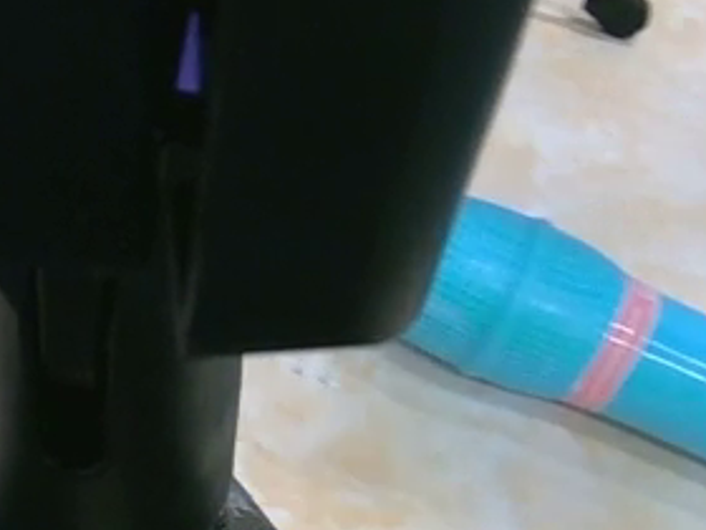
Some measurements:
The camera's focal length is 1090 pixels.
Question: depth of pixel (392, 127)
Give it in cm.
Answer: 6.3 cm from the camera.

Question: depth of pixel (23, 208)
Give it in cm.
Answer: Its depth is about 6.5 cm.

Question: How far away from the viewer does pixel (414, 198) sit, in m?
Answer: It's 0.067 m away.

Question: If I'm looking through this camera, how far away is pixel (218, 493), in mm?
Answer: Pixel (218, 493) sits about 109 mm away.

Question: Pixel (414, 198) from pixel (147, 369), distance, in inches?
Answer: Looks like 1.3 in.

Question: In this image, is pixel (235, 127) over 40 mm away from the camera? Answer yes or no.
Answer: yes

